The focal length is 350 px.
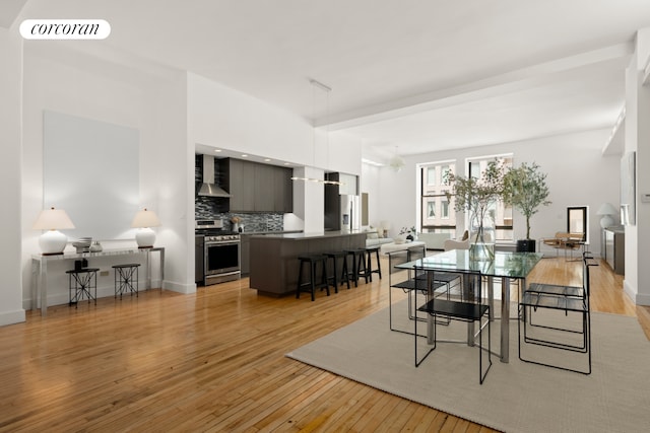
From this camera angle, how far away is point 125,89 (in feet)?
18.9

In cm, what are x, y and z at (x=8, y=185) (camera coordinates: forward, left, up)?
(392, 351, 35)

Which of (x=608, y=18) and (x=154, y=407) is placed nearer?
(x=154, y=407)

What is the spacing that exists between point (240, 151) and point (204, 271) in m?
2.21

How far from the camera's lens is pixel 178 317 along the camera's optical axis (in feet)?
13.8

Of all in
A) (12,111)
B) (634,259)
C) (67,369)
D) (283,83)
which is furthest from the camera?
(283,83)

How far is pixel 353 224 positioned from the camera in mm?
9602

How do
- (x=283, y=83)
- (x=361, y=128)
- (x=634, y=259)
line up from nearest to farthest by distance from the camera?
1. (x=634, y=259)
2. (x=283, y=83)
3. (x=361, y=128)

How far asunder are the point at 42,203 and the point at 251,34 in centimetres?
361

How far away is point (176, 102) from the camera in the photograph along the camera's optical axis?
5680mm

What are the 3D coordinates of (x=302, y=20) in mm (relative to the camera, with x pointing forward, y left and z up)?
(4098, 265, 2274)

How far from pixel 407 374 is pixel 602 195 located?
31.8 ft

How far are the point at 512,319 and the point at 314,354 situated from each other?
8.02ft

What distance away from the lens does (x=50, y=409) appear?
7.22ft

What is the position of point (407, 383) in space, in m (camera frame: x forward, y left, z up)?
(2.48, -0.58, -1.17)

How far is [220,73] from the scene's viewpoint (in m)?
5.59

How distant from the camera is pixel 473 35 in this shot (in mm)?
4383

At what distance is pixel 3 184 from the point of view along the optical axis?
3.88 meters

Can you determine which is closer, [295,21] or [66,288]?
[295,21]

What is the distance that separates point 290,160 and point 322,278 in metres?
2.84

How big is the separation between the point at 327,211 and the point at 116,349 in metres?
6.55

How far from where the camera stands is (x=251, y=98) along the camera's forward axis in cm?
659

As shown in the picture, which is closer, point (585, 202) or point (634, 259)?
point (634, 259)
